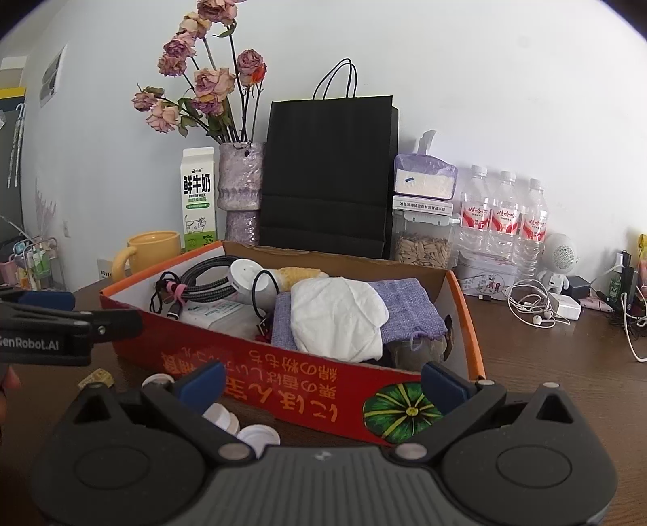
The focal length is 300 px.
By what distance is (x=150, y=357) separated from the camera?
235mm

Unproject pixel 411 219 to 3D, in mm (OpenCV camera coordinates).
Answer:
(144, -121, 476)

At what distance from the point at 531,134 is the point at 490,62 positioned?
0.580 feet

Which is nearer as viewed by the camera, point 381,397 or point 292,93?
point 381,397

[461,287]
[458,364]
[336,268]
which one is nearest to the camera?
[458,364]

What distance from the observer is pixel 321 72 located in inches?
21.55

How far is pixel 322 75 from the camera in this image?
1.804ft

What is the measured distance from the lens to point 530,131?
444mm

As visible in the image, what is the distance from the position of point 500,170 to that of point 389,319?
477 mm

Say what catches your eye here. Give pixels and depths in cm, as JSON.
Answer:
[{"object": "lilac cloth", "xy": [409, 312], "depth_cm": 25.0}, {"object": "white mask", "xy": [336, 320], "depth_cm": 24.0}]

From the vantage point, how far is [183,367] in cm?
22.1

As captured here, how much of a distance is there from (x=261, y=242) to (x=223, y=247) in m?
0.191

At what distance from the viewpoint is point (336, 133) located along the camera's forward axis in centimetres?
49.5

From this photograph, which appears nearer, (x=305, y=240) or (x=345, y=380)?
(x=345, y=380)

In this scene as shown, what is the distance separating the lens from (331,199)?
0.537 meters

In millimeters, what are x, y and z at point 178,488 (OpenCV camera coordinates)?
(-26, 36, 41)

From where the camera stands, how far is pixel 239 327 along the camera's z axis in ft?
0.861

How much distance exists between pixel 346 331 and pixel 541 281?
0.519m
